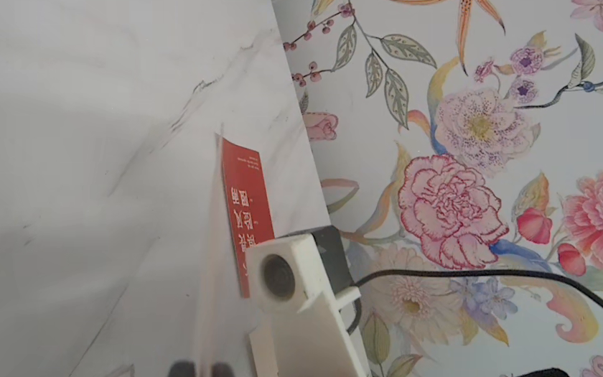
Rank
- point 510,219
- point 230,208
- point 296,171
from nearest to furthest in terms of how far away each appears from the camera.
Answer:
1. point 230,208
2. point 296,171
3. point 510,219

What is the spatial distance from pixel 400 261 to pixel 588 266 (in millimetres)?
225

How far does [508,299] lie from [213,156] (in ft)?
1.572

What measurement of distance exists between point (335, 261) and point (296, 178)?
0.388 meters

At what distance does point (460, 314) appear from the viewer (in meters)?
0.753

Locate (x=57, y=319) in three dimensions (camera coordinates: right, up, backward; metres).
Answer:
(-0.132, -0.065, -0.249)

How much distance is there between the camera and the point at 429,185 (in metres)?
0.760

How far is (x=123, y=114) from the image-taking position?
1.106 feet

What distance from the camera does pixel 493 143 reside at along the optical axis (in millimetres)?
732

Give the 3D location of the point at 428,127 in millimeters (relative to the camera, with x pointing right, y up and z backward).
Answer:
(179, 90, -758)

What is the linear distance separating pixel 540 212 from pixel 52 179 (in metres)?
0.642

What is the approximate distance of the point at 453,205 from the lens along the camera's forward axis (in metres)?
0.750

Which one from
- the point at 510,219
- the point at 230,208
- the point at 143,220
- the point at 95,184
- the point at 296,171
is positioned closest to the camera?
the point at 95,184

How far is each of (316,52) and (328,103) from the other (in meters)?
0.085

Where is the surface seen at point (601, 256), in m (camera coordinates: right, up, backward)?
(0.364, -0.072, -0.699)

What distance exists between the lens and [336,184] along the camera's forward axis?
802 mm

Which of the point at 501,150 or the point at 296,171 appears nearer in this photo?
the point at 296,171

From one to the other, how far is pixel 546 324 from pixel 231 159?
0.484 metres

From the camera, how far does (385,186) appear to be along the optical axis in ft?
2.558

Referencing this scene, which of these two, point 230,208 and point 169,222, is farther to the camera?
point 230,208

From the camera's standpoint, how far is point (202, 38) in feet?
1.619

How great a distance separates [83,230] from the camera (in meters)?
0.279
